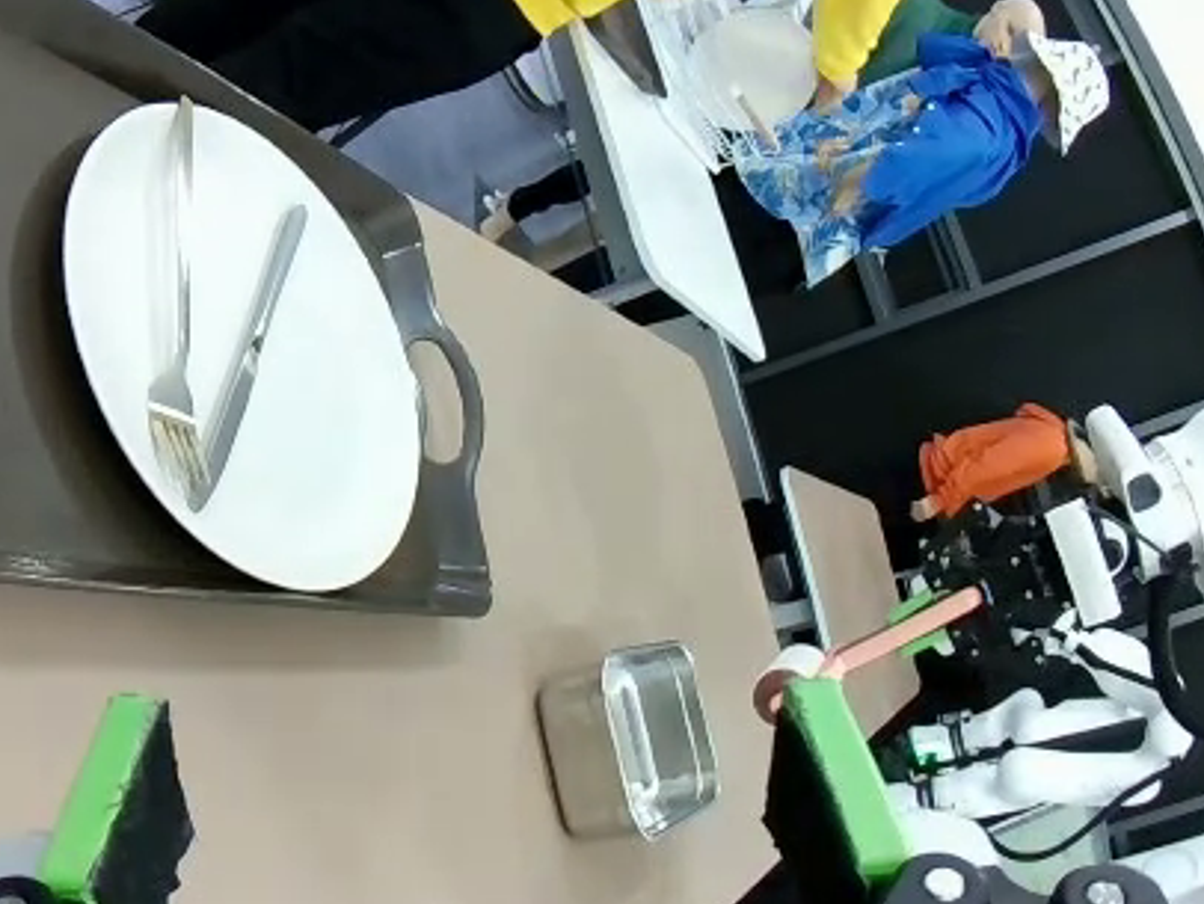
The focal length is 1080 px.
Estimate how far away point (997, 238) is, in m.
4.03
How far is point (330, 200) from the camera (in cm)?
65.6
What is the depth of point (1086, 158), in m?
3.81
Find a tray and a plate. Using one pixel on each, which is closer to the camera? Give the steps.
Tray: at (10, 487), depth ≈ 38.5 cm
Plate: at (315, 496), depth ≈ 53.0 cm
Compare the depths: 38.5 < 53.0
Answer: tray
